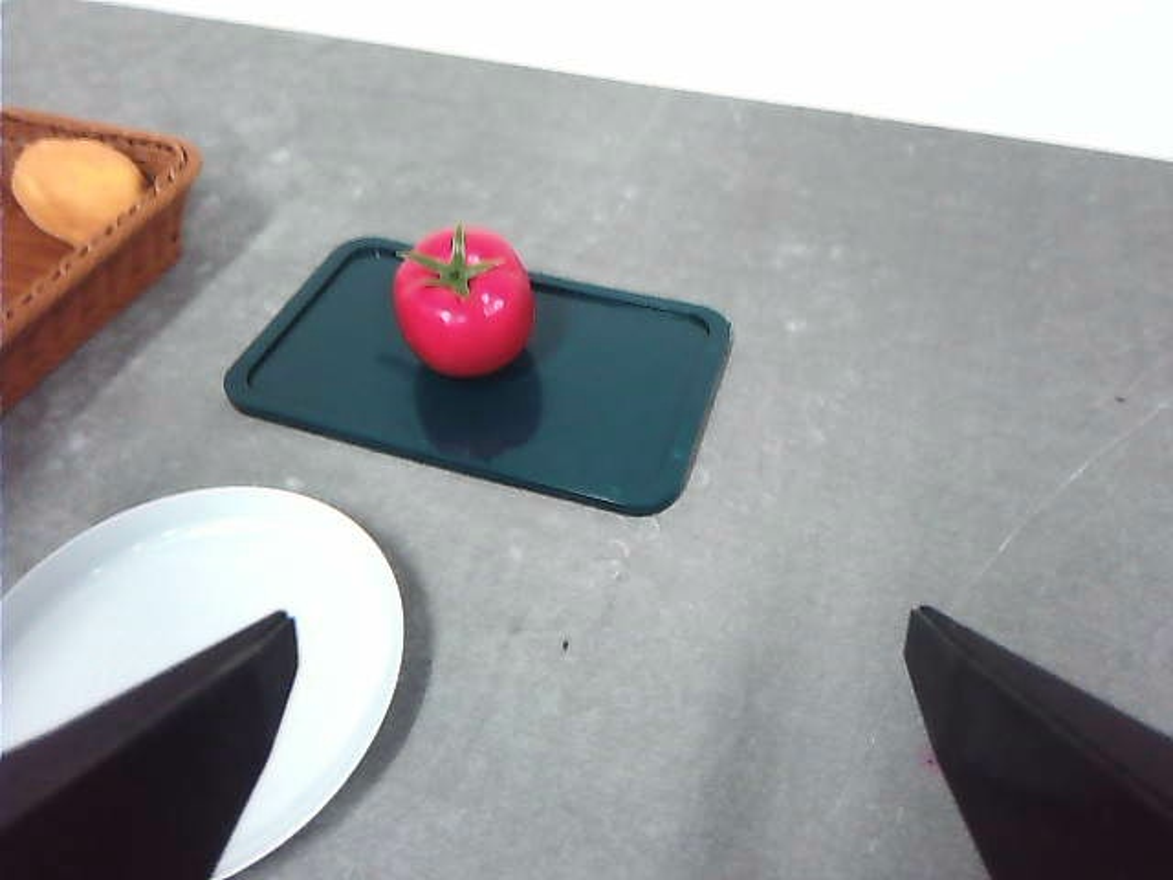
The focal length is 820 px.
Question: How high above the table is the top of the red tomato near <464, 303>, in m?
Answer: Its top is 0.068m up.

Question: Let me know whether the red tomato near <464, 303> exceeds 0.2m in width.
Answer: no

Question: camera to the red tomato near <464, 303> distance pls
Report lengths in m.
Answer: The depth is 0.432m.

